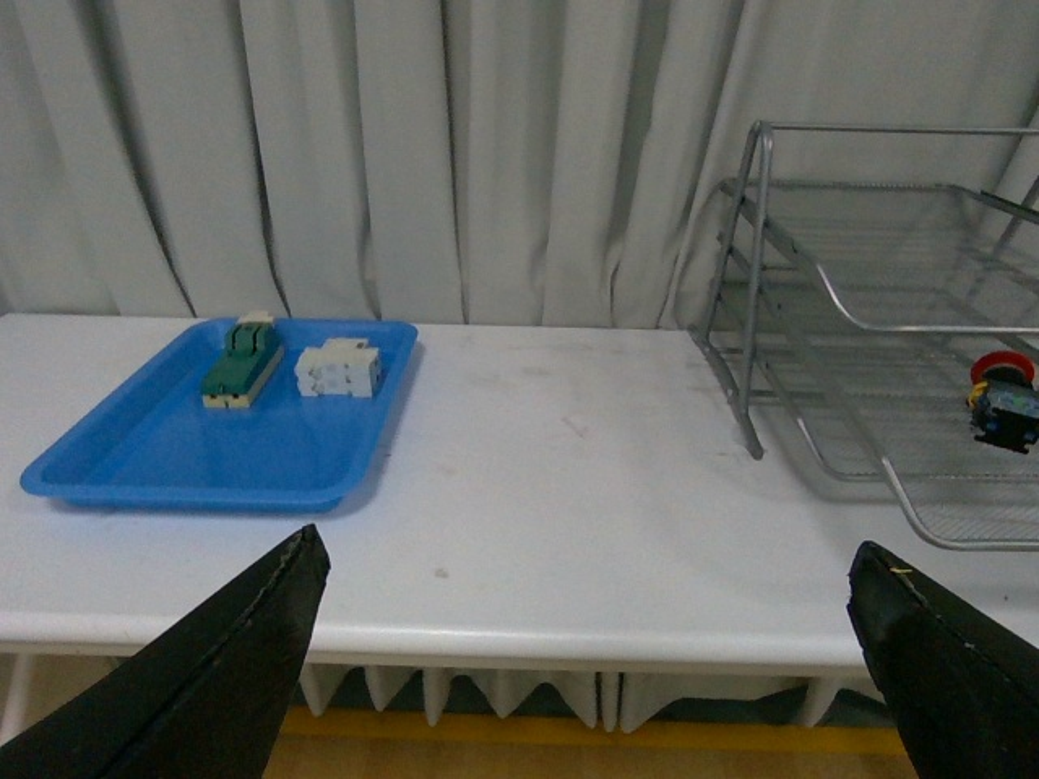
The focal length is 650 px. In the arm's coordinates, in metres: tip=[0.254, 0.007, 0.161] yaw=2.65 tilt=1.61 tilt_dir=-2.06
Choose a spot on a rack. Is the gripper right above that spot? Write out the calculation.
Rack: at (835, 292)
Spot straight below the gripper: below the image
Error right in the image ≈ 0.210 m
Error up in the image ≈ 0.346 m
Image right, in the arm's axes = (cos(yaw), sin(yaw)) = (cos(2.65), sin(2.65)) = (-0.882, 0.472)
Image up, in the arm's axes = (-sin(yaw), cos(yaw)) = (-0.472, -0.882)
Move = error right × image right + error up × image up = 0.210 × (-0.882, 0.472) + 0.346 × (-0.472, -0.882) = (-0.349, -0.206) m
Target = tip + move = (0.254, 0.007) + (-0.349, -0.206) = (-0.095, -0.199) m
Distance to move = √((-0.349)² + (-0.206)²) = 0.405 m
Lined up (within 0.02 m)? 0.405 ≥ 0.02, so no
